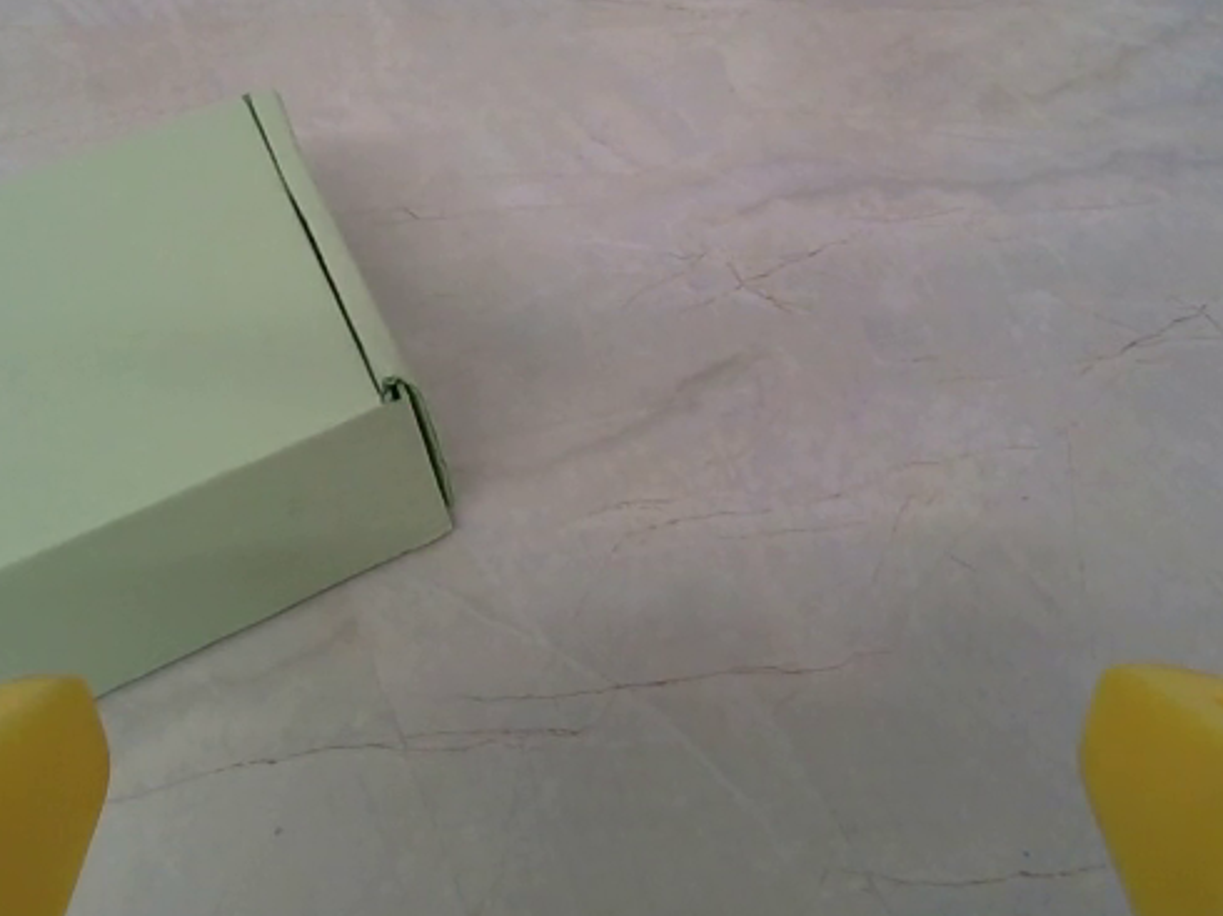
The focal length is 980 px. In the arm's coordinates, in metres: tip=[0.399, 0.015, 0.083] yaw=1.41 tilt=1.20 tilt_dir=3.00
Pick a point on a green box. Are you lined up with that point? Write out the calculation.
Green box: at (61, 435)
Spot straight below the gripper: (623, 911)
Gap right in the image ≈ -0.089 m
Gap up in the image ≈ 0.063 m
Image right, in the arm's axes = (cos(yaw), sin(yaw)) = (cos(1.41), sin(1.41)) = (0.160, 0.987)
Image up, in the arm's axes = (-sin(yaw), cos(yaw)) = (-0.987, 0.160)
Move = gap right * image right + gap up * image up = -0.089 * (0.160, 0.987) + 0.063 * (-0.987, 0.160) = (-0.076, -0.078) m
Target = tip + move = (0.399, 0.015) + (-0.076, -0.078) = (0.323, -0.063) m
Length of the move = sqrt((-0.076)^2 + (-0.078)^2) = 0.109 m
Lined up (within 0.02 m)? 0.109 >= 0.02, so no
